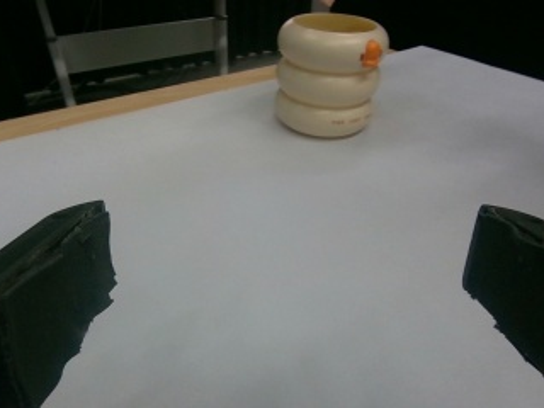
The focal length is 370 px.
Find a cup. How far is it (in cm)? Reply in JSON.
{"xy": [328, 75], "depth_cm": 33.1}
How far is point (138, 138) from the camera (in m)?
0.36
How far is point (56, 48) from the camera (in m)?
1.45
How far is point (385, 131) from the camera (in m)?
0.39
